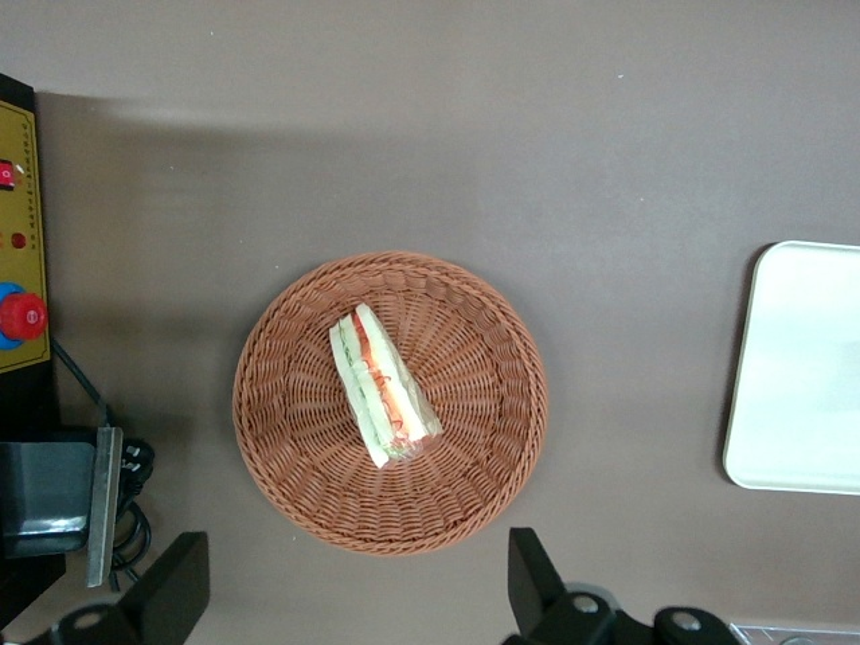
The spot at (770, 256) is 0.00 metres above the work surface.
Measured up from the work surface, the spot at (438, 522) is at 0.04 metres.
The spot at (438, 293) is 0.03 metres above the work surface.
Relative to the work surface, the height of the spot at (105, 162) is 0.00 metres.
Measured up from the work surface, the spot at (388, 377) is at 0.10 metres.
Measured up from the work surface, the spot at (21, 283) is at 0.04 metres.
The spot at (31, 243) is 0.03 metres above the work surface.
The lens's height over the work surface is 0.53 metres.
